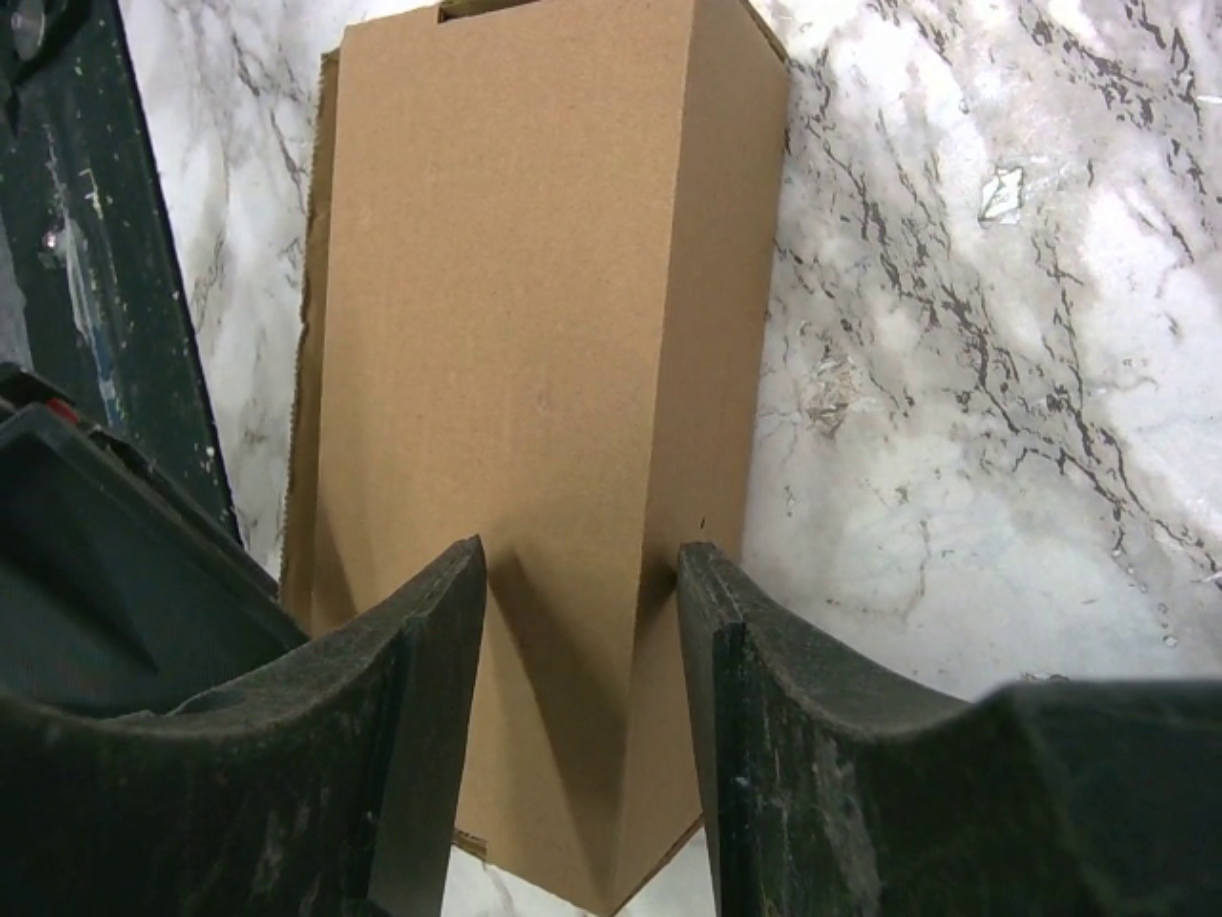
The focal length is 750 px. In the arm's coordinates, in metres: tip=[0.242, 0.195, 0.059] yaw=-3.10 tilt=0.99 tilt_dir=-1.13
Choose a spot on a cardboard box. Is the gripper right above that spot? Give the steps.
Cardboard box: at (548, 172)
Where the gripper would land: (580, 554)
Offset right in the picture: about -0.001 m
Offset up in the picture: about 0.073 m
Picture right, in the arm's axes = (cos(yaw), sin(yaw)) = (cos(-3.10), sin(-3.10)) = (-0.999, -0.042)
Picture up, in the arm's axes = (-sin(yaw), cos(yaw)) = (0.042, -0.999)
Move = offset right * picture right + offset up * picture up = -0.001 * (-0.999, -0.042) + 0.073 * (0.042, -0.999) = (0.004, -0.073) m
Goal = tip + move = (0.242, 0.195) + (0.004, -0.073) = (0.246, 0.122) m
Distance to move = sqrt(0.004^2 + (-0.073)^2) = 0.073 m
Lined up (within 0.02 m)? 0.073 >= 0.02, so no
